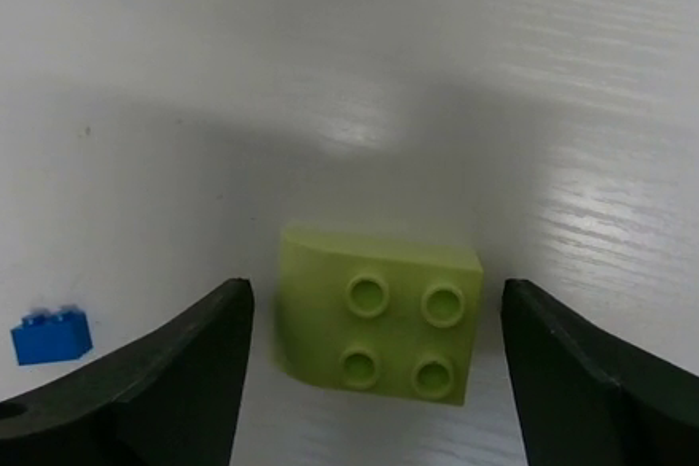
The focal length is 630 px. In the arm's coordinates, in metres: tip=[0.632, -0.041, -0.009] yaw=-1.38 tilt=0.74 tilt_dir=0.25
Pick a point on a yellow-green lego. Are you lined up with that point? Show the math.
Yellow-green lego: at (378, 314)
Spot straight below the gripper: (375, 292)
Gap right in the picture: about 0.002 m
Gap up in the picture: about 0.000 m
Picture right, in the arm's axes = (cos(yaw), sin(yaw)) = (cos(-1.38), sin(-1.38)) = (0.190, -0.982)
Picture up, in the arm's axes = (-sin(yaw), cos(yaw)) = (0.982, 0.190)
Move = gap right * picture right + gap up * picture up = 0.002 * (0.190, -0.982) + 0.000 * (0.982, 0.190) = (0.000, -0.002) m
New position = tip + move = (0.632, -0.041) + (0.000, -0.002) = (0.632, -0.043) m
Distance to move = sqrt(0.000^2 + (-0.002)^2) = 0.002 m
Lined up (within 0.02 m)? 0.002 < 0.02, so yes
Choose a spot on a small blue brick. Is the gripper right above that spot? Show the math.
Small blue brick: at (45, 337)
Spot straight below the gripper: (375, 292)
Gap right in the picture: about -0.082 m
Gap up in the picture: about -0.013 m
Picture right, in the arm's axes = (cos(yaw), sin(yaw)) = (cos(-1.38), sin(-1.38)) = (0.190, -0.982)
Picture up, in the arm's axes = (-sin(yaw), cos(yaw)) = (0.982, 0.190)
Move = gap right * picture right + gap up * picture up = -0.082 * (0.190, -0.982) + (-0.013) * (0.982, 0.190) = (-0.028, 0.078) m
New position = tip + move = (0.632, -0.041) + (-0.028, 0.078) = (0.604, 0.037) m
Distance to move = sqrt((-0.028)^2 + 0.078^2) = 0.083 m
Lined up (within 0.02 m)? 0.083 >= 0.02, so no
